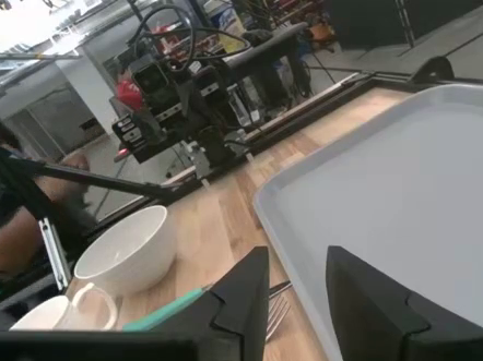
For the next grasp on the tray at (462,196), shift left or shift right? Right.
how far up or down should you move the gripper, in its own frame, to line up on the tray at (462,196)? Down by 68 millimeters.
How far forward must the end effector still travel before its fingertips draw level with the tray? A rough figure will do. 237 millimeters.
